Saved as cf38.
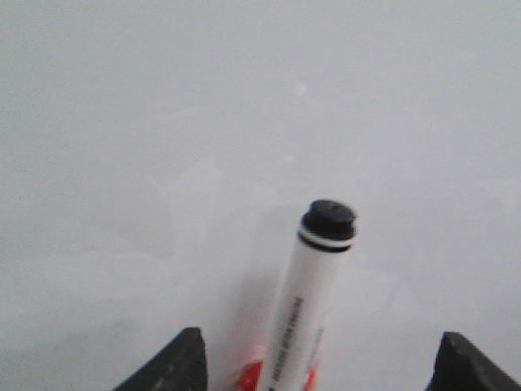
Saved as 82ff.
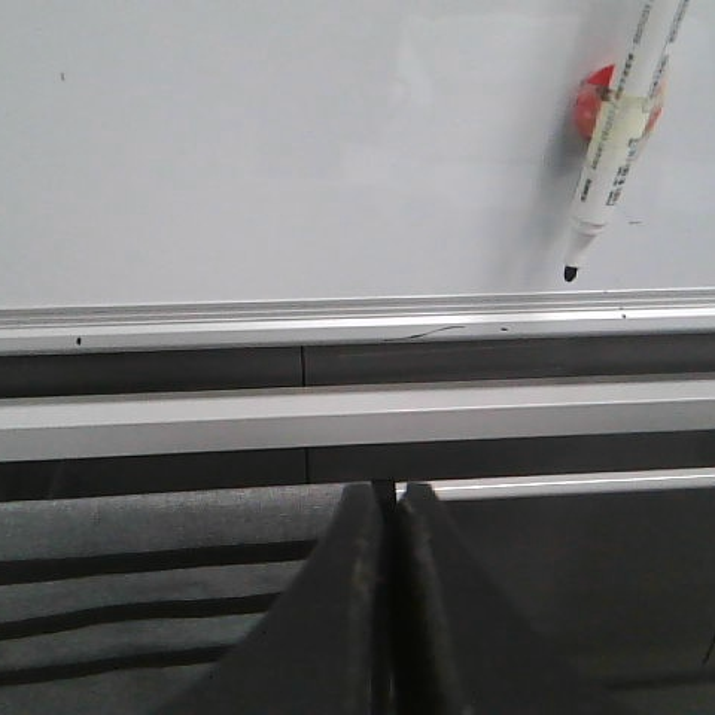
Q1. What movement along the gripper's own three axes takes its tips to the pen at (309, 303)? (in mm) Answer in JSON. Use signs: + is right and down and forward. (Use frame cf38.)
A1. {"right_mm": -3, "down_mm": -7, "forward_mm": 16}

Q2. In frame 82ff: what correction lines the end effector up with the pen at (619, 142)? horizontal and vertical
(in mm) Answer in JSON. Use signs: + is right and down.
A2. {"right_mm": 76, "down_mm": -45}

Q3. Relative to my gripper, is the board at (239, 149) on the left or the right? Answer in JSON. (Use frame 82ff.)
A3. {"estimate": "left"}

